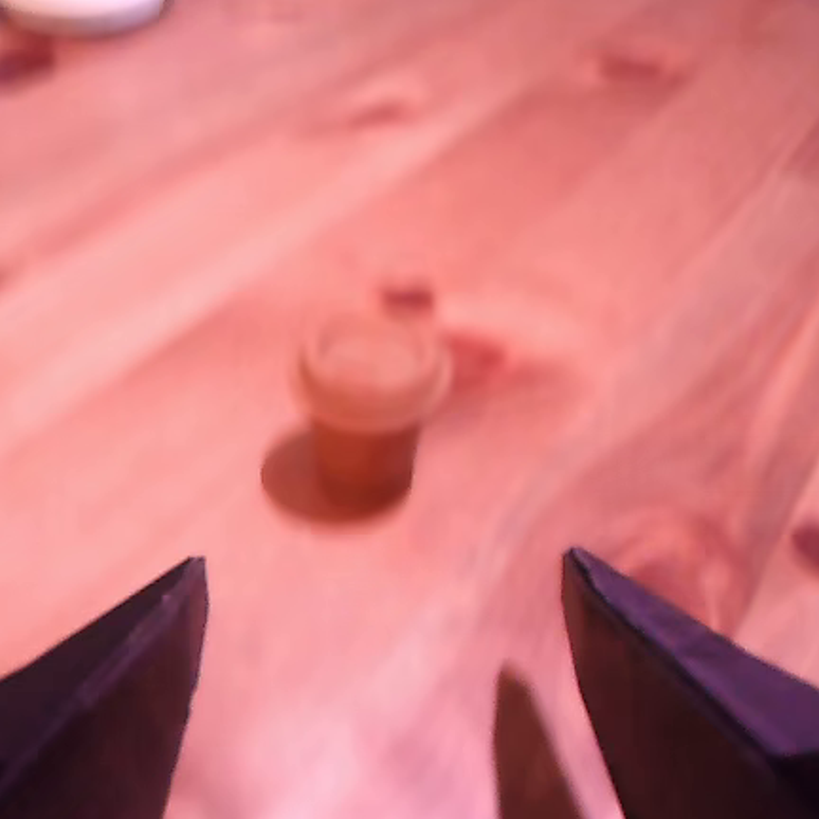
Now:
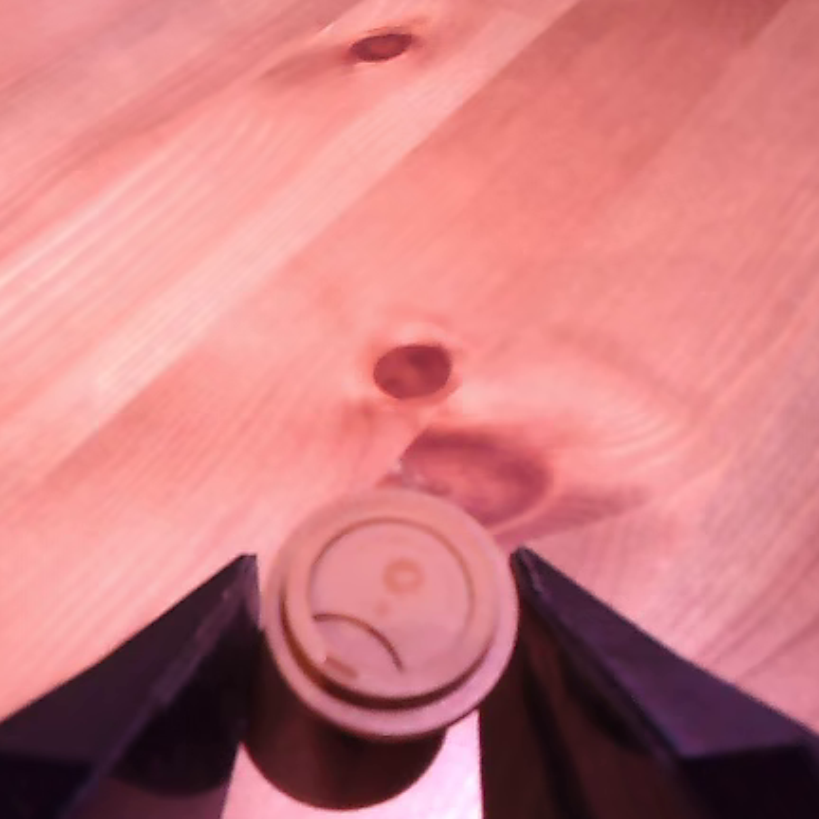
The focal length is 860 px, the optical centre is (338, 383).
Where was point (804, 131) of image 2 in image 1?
[689, 169]
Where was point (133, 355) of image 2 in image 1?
[204, 287]
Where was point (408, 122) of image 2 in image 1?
[399, 159]
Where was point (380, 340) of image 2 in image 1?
[383, 282]
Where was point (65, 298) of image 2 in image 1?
[152, 255]
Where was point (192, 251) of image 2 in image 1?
[243, 230]
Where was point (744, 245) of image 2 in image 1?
[645, 232]
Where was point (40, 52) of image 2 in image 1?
[124, 115]
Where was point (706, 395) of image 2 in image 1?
[618, 314]
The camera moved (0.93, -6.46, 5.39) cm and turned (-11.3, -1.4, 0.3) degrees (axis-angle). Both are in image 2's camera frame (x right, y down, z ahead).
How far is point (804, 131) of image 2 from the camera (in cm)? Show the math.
Match in image 1: (689, 169)
Lens distortion: small
With the camera's turn undone = (689, 169) rotated by (11.3, 1.4, -0.3) degrees = (739, -29)
Shift in y = -29 - 131 = -160 px
Pixels from centre = -29 - 383 = -412 px
Depth = (focal length × move down - pixels from centre × move ahead) / shift = (860 × (-6.46) - (-412) × 5.39) / (-160) = (-5555.6 - (-2220.68)) / (-160) = -3334.92 / (-160) = 20.8 cm
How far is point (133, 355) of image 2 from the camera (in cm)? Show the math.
Match in image 1: (204, 287)
Lens distortion: small
With the camera's turn undone = (204, 287) rotated by (11.3, 1.4, -0.3) degrees = (219, 110)
Shift in y = 110 - 355 = -245 px
Pixels from centre = 110 - 383 = -273 px
Depth = (focal length × move down - pixels from centre × move ahead) / shift = (860 × (-6.46) - (-273) × 5.39) / (-245) = (-5555.6 - (-1471.47)) / (-245) = -4084.13 / (-245) = 16.7 cm
